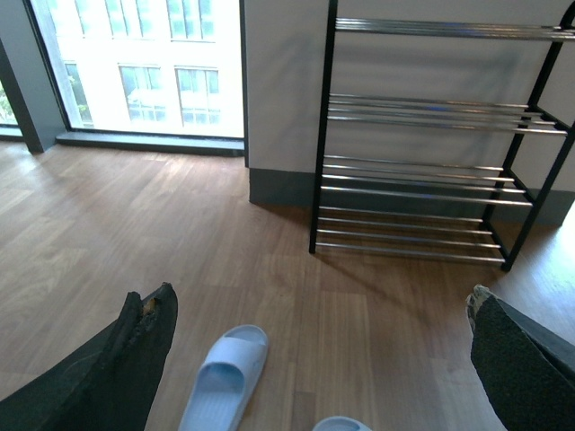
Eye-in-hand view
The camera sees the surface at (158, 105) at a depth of 1525 millimeters.
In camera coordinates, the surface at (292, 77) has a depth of 860 millimeters.
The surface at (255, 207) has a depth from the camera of 1050 millimeters.
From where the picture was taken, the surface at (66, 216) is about 1003 millimeters away.
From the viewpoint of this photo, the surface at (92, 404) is 63 millimeters away.
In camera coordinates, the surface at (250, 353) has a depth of 599 millimeters.
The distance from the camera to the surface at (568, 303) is 750 millimeters.
